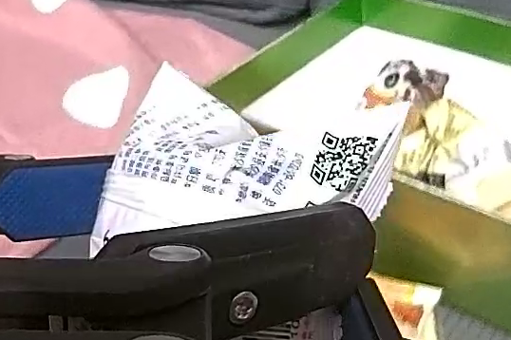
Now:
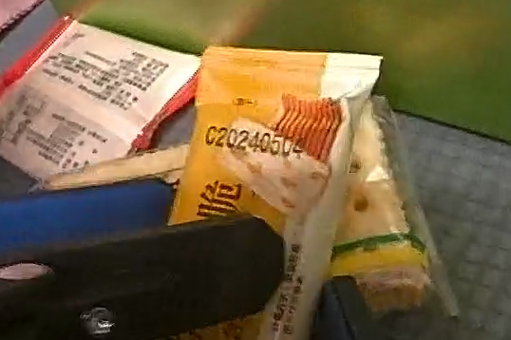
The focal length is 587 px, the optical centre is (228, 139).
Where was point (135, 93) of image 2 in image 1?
hidden
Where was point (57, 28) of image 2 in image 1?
hidden
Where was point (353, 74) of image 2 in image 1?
[433, 294]
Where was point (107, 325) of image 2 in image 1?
on the gripper
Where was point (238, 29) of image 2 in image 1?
hidden
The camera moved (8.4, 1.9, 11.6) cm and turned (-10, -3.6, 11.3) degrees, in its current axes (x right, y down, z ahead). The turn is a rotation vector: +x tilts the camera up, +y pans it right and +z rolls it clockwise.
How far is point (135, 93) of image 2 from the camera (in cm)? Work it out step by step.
Match in image 1: hidden, so can't triangulate
Estimated depth ≈ 19.5 cm
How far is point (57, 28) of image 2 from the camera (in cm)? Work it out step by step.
Match in image 1: hidden, so can't triangulate
Estimated depth ≈ 24.8 cm
